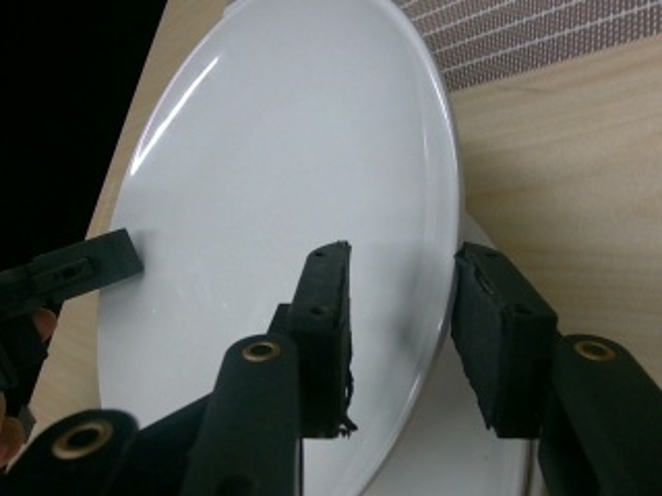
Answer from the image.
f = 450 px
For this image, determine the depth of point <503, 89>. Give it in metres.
0.18
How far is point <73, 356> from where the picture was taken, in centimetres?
40
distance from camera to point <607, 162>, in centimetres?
14
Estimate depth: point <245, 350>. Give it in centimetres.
7
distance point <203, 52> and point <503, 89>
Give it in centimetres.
13
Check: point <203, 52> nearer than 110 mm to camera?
no
